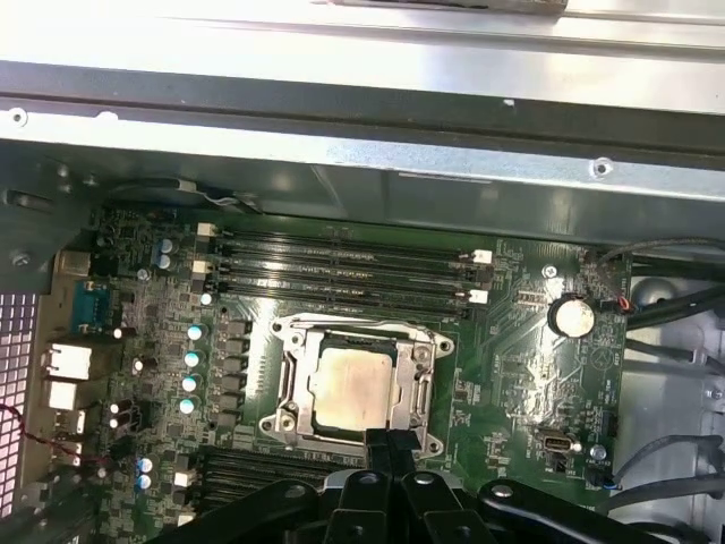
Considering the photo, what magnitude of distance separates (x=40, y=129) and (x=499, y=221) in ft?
0.58

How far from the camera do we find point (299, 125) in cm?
10.5

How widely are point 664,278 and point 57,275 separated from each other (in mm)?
340

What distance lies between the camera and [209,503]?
0.829ft

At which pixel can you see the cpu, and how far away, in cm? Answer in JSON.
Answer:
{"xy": [349, 387], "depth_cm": 24.6}

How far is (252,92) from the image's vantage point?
0.344 ft

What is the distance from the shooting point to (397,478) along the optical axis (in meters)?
0.12

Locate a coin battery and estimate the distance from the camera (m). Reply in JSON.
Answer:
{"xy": [569, 316], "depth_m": 0.241}

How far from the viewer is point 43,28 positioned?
0.29 meters

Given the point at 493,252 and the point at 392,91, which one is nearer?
the point at 392,91

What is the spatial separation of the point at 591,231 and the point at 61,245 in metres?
0.25

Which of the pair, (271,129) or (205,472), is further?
(205,472)

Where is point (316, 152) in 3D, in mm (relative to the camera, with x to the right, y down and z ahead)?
(-10, -29, 105)

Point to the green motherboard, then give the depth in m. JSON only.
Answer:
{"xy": [521, 375], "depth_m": 0.248}

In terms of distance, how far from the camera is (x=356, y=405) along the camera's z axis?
24.5 cm

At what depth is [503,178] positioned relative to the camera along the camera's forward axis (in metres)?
0.10

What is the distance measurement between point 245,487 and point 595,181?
237 millimetres

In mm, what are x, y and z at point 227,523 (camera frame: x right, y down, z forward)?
(-29, 53, 97)

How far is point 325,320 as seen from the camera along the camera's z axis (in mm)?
254

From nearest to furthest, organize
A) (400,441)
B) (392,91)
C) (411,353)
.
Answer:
(392,91) → (400,441) → (411,353)
